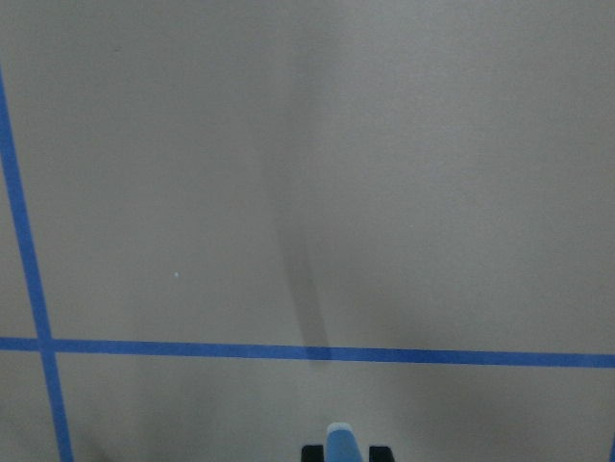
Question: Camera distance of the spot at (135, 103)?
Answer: 25.5 cm

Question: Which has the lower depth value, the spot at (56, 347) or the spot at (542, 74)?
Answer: the spot at (542, 74)

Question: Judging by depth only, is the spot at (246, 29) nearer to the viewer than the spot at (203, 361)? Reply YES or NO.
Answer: YES

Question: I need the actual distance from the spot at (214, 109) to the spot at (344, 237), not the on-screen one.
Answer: 10.7 cm

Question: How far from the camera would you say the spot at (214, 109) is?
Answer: 25.4 cm

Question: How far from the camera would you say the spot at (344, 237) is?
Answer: 27.2 cm

